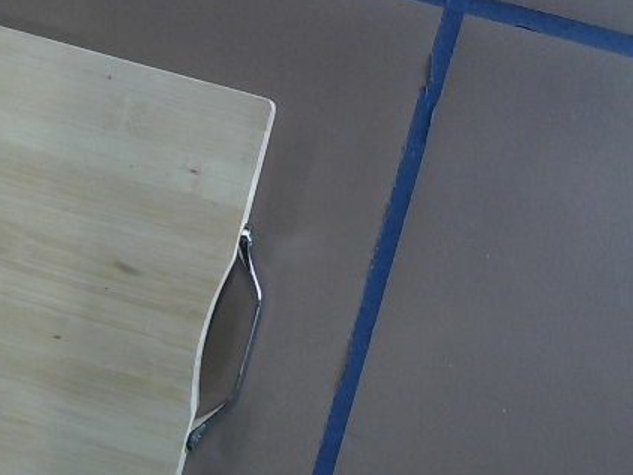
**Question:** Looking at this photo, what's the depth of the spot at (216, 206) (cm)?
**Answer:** I'd say 34.6 centimetres.

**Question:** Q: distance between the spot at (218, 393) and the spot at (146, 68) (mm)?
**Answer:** It's about 171 millimetres.

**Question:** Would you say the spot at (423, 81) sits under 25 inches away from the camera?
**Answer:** Yep.

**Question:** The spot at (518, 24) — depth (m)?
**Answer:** Around 0.342 metres.

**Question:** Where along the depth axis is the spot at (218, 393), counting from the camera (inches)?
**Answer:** The spot at (218, 393) sits about 14.5 inches away.

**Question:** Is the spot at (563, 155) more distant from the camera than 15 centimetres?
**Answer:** Yep.

